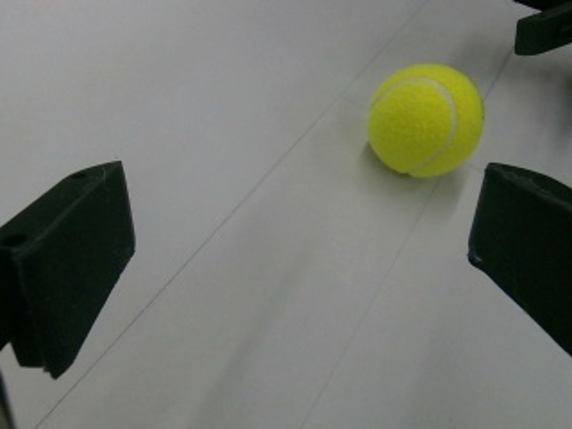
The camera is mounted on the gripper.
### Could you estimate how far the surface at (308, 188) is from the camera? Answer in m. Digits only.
0.242

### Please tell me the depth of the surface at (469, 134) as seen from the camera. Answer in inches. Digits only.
8.4

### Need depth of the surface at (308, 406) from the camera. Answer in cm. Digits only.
17.4

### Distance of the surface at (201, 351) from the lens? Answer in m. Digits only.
0.181

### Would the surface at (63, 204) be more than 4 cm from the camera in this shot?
yep

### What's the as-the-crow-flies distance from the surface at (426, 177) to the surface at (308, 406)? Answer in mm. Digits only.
163

